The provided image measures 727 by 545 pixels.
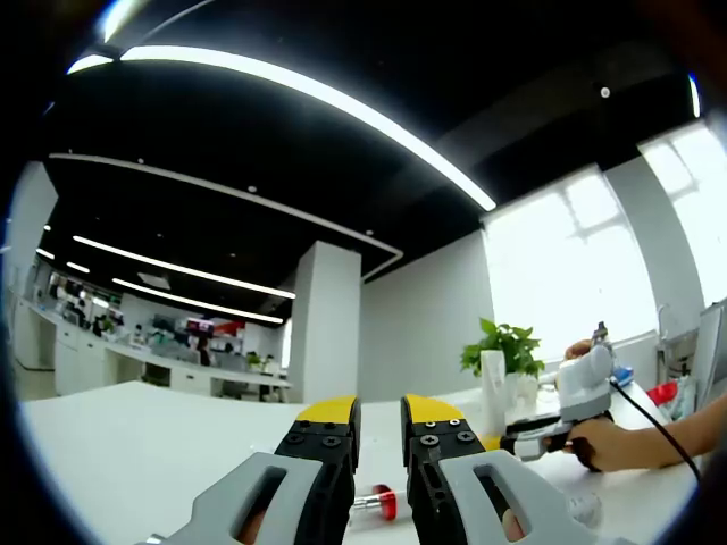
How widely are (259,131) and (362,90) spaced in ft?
3.42

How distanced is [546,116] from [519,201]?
1106mm

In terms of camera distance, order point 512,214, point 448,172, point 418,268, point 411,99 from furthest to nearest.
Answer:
point 418,268 > point 512,214 > point 448,172 > point 411,99

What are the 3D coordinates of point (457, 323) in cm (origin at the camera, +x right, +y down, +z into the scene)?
(95.7, 41.8, 268.7)

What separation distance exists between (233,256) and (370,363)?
9.675 ft

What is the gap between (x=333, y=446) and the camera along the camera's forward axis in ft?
0.23

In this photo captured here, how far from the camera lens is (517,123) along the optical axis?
146.6 centimetres

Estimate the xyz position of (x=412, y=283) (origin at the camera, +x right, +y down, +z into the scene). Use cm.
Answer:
(55.1, -5.8, 351.2)

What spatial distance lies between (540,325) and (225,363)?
4.00 metres

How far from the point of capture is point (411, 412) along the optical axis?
0.10 m

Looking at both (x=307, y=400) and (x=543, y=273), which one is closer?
(x=543, y=273)

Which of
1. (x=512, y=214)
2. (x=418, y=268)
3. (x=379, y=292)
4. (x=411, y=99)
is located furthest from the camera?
(x=379, y=292)

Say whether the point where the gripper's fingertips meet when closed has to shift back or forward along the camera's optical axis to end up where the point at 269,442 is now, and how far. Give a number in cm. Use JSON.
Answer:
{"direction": "forward", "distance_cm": 26.0}

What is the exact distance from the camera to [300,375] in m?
2.57

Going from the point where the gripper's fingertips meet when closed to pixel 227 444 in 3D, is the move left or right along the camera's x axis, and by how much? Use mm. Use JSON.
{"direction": "left", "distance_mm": 268}

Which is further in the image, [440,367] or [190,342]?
[190,342]

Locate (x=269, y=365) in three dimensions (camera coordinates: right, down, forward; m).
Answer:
(-2.166, 1.597, 4.438)

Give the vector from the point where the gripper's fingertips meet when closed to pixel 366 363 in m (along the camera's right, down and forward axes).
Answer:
(-0.148, 1.235, 3.782)

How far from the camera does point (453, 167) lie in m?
1.86

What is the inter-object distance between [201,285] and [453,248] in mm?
5033

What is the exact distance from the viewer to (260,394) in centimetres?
355.7

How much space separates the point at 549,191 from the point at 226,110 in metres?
3.39

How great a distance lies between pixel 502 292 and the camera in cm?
233.4

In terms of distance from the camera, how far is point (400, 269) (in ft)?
12.59

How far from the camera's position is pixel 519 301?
2.15 metres

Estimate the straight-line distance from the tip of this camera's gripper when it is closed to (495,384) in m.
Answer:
0.23
